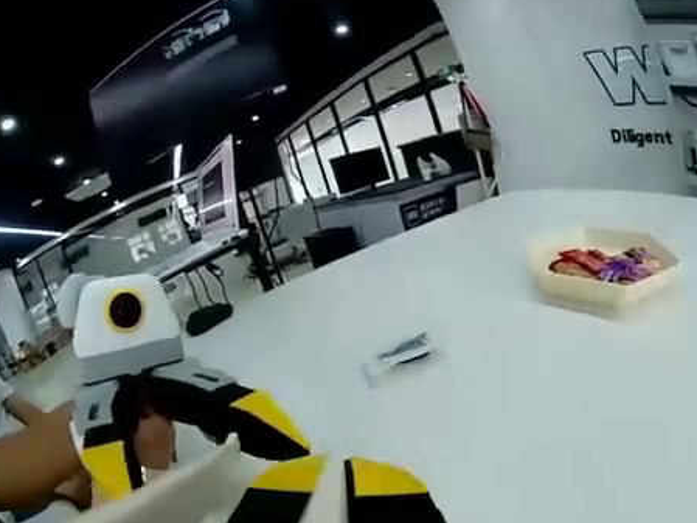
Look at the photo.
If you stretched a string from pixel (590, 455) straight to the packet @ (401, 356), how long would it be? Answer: about 19 cm
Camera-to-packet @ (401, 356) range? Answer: about 29 cm
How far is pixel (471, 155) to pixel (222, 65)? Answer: about 240 cm
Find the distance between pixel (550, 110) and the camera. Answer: about 203 cm
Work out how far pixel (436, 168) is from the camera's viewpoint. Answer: about 240 cm
